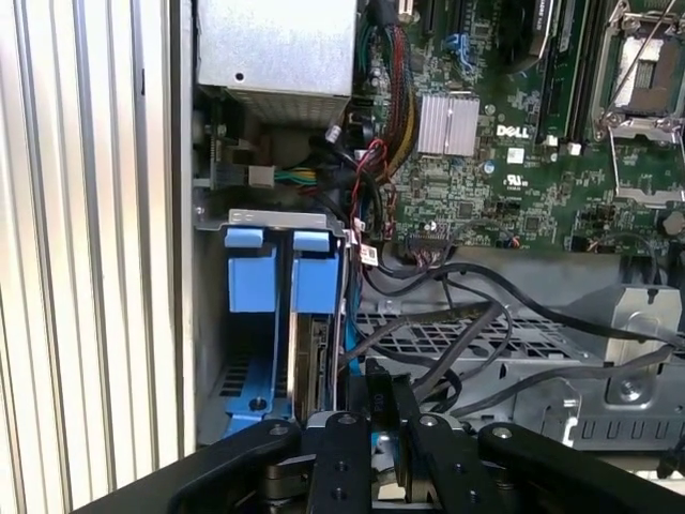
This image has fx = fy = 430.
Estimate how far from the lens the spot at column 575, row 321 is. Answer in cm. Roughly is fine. 30 cm
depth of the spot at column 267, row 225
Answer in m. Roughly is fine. 0.19 m
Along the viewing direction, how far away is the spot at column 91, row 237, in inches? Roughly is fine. 13 in
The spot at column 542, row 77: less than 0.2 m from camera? No
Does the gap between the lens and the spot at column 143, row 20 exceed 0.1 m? Yes
